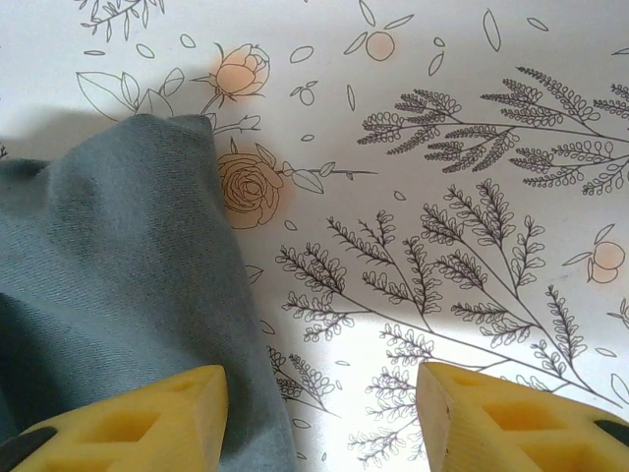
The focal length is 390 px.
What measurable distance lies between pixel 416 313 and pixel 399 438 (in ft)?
0.147

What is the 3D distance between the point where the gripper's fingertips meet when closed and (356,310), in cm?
4.1

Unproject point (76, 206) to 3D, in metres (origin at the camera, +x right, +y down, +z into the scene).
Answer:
(-0.064, -0.008, 0.100)

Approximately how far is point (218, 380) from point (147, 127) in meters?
0.069

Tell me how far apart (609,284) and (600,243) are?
0.045 ft

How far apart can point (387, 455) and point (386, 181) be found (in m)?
0.095

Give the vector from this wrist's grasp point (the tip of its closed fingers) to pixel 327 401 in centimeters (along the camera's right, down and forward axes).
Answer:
(0.2, 2.3, 4.1)

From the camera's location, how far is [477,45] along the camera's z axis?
12.0 cm

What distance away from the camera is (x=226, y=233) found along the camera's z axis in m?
0.114

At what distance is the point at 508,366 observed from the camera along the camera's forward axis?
0.416ft

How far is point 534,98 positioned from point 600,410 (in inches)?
3.65

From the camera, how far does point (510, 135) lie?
0.121 meters

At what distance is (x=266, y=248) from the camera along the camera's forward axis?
13.2cm

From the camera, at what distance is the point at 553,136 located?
12.0 centimetres

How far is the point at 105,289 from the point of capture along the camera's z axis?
9.9 cm

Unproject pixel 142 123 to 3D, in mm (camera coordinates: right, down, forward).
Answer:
(-48, -31, 104)

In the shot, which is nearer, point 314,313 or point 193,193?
point 193,193

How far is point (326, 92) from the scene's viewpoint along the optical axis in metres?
0.126

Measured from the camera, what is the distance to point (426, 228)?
12.6cm

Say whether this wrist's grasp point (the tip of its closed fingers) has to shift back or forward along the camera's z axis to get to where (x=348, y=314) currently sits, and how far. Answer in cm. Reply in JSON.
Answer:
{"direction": "forward", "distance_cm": 3.8}

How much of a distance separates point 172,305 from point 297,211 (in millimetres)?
50

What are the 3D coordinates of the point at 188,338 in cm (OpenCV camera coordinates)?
(-3.5, 2.8, 10.3)

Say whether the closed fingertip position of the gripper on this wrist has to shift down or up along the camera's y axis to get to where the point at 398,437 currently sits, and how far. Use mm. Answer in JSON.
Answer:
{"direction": "down", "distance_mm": 34}

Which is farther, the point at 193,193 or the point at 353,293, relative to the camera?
the point at 353,293

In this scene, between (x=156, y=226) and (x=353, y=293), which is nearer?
(x=156, y=226)
